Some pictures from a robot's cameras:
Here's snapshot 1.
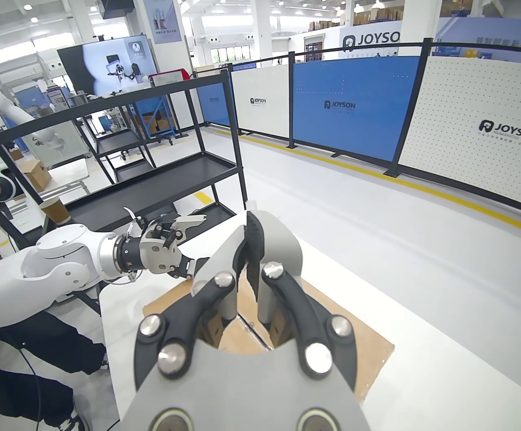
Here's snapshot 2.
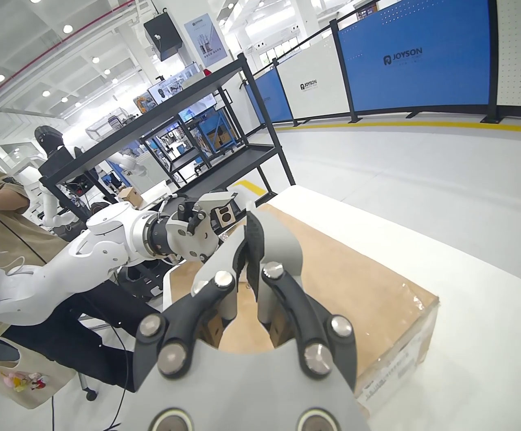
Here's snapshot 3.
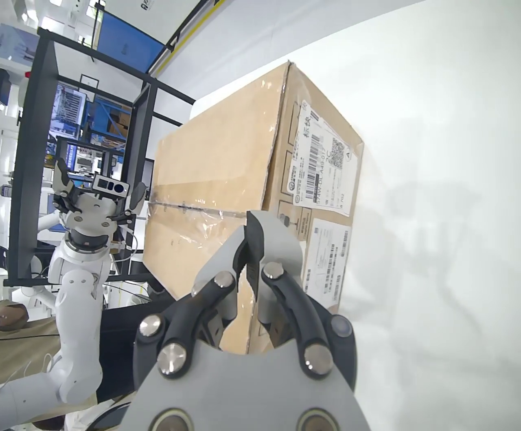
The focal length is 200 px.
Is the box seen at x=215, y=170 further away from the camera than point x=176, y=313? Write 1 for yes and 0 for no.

1

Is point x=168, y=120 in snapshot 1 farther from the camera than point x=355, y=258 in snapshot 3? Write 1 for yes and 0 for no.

1

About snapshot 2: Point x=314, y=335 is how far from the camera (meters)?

0.06

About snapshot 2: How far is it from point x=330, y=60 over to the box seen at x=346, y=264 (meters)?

2.76

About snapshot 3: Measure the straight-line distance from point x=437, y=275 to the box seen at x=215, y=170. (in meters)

0.25

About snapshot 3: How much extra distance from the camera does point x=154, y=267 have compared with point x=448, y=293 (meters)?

0.15

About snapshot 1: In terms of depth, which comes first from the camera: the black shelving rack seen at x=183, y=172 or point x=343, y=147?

black shelving rack seen at x=183, y=172

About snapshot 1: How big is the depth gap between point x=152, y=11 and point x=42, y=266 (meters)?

2.29

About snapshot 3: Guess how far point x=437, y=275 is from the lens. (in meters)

0.19

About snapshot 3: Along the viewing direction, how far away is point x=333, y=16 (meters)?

0.98

